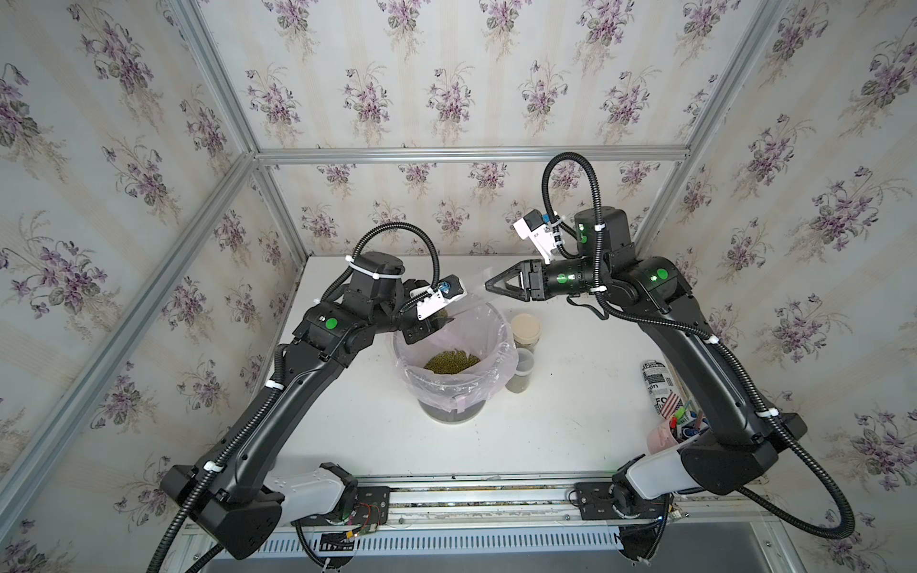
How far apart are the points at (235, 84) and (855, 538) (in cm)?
154.7
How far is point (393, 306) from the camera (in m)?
0.52
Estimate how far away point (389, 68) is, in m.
0.84
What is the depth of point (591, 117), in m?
0.93
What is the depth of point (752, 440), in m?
0.40
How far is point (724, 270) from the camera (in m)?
0.89
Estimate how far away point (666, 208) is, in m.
1.10
